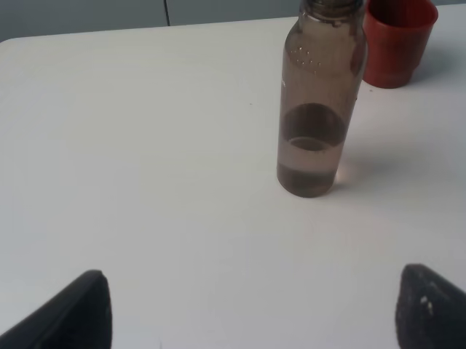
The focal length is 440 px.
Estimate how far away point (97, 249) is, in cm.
40.4
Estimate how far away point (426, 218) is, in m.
0.423
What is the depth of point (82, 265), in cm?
39.4
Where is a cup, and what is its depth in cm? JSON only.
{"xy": [406, 34], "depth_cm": 48.0}
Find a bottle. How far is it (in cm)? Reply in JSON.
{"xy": [325, 46], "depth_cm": 30.9}
